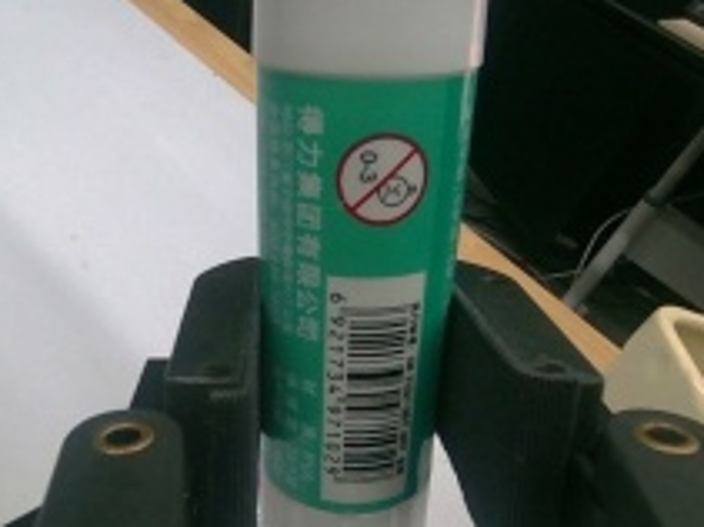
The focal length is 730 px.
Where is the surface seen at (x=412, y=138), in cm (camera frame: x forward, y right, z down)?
(7.7, 0.6, -1.3)

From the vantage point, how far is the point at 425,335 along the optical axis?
0.293 ft

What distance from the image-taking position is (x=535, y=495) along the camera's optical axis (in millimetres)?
78

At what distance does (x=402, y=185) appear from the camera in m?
0.079

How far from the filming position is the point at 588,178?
1705 millimetres

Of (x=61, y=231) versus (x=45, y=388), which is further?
(x=61, y=231)

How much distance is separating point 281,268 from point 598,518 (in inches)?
1.65

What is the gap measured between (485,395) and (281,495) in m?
0.031

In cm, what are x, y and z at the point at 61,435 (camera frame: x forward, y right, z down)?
(24.3, -10.2, 6.0)

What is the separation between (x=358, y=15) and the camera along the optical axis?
0.235 ft

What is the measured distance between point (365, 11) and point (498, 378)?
0.040 meters

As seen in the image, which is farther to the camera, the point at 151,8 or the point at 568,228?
the point at 568,228

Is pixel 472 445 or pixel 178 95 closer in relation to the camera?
pixel 472 445

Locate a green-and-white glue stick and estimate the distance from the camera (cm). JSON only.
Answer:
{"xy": [365, 208], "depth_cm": 7.9}

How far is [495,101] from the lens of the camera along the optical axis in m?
1.945

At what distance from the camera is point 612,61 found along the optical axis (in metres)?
1.661

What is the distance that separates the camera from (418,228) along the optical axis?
0.082m

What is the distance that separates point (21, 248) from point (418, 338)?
0.265 metres
